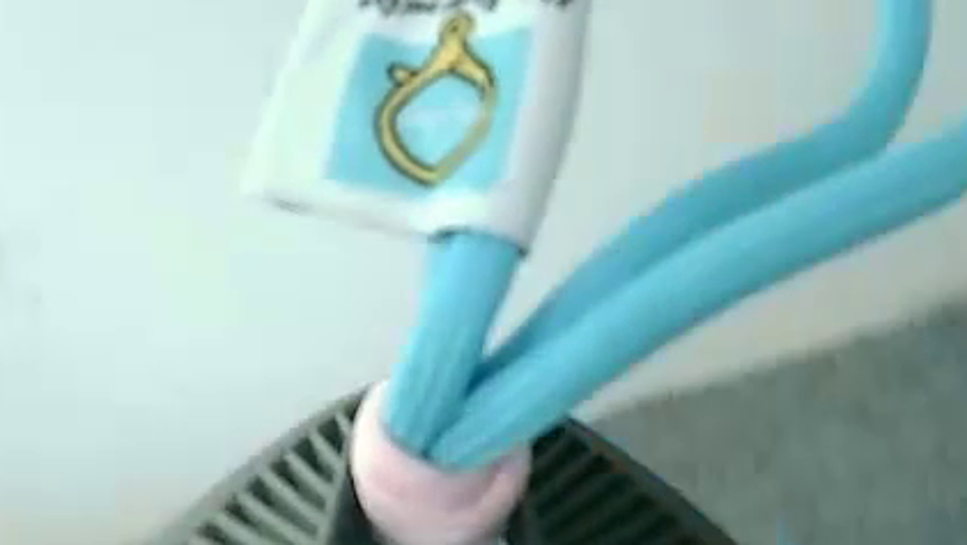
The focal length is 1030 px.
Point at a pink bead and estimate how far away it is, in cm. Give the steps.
Location: (439, 500)
Edge pixels: (354, 464), (504, 529)
Span in the image = √((504 - 354)² + (529 - 464)²) = 163 px
Physical span ≈ 1.7 cm
Depth = focal length · physical span / span in the image = 1030 · 1.7 / 163 = 10.7 cm
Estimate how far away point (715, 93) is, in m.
0.439
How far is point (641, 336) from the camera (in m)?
0.095
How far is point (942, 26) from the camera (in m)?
0.414
